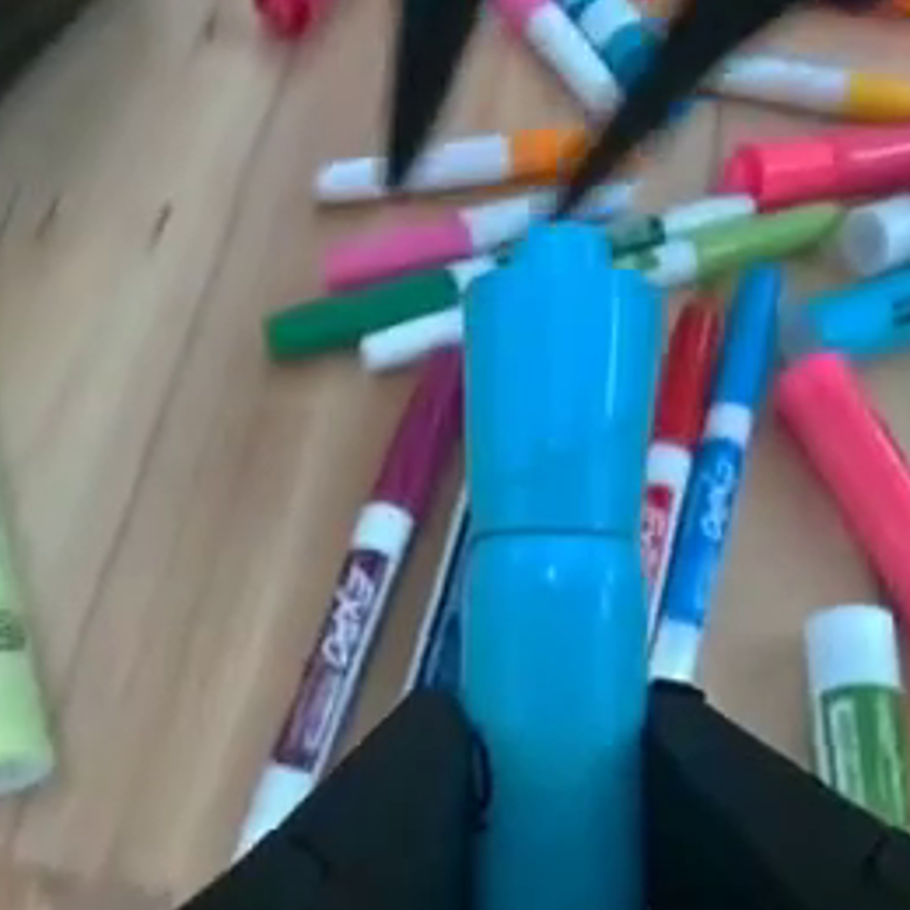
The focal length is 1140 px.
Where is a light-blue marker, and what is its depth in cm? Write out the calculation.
Position in the image: (558, 537)
Endpoints: (460, 691), (645, 695)
Apparent size = √((645 - 460)² + (695 - 691)²) = 185 px
Physical size ≈ 1.6 cm
Distance from the camera = focal length · physical size / apparent size = 1140 · 1.6 / 185 = 9.9 cm
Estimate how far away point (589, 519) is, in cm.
9.6
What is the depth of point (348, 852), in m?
0.071
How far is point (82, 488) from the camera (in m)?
0.243
